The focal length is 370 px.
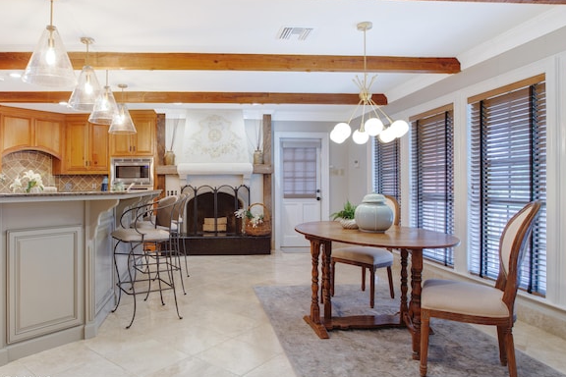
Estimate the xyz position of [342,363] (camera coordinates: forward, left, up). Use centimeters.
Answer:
(226, -37, -108)

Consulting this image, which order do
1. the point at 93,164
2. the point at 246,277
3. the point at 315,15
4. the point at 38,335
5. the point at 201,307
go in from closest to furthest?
the point at 38,335 → the point at 315,15 → the point at 201,307 → the point at 246,277 → the point at 93,164

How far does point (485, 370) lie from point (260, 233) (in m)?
4.16

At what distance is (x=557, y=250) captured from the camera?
8.92 feet

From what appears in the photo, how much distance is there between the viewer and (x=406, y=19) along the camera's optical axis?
289 cm

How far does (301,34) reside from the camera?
3.18 m

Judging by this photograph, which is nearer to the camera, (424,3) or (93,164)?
(424,3)

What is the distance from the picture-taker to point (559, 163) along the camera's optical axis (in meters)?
2.71

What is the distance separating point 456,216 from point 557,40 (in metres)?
1.76

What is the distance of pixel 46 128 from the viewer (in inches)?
236

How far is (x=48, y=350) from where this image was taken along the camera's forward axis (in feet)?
7.93

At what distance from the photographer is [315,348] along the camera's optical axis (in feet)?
8.17

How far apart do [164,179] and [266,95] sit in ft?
7.75

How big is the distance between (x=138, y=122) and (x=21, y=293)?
170 inches

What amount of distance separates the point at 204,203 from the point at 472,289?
190 inches

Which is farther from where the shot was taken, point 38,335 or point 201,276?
point 201,276

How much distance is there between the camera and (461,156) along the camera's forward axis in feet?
12.3

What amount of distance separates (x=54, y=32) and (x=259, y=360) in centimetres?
249

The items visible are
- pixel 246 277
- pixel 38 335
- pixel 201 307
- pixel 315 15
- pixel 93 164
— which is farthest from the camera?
pixel 93 164

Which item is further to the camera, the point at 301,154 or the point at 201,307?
the point at 301,154

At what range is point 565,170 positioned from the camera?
267 cm

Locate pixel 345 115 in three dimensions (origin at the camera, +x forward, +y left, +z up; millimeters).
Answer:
(6494, -1096, 1287)

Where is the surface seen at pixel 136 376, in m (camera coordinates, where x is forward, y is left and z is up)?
(2.10, 0.85, -1.08)
